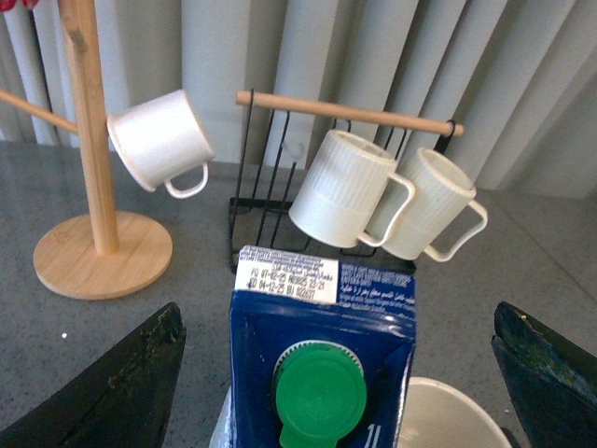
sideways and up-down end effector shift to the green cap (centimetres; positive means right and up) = [-0.2, -3.4]
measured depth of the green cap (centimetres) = 11.8
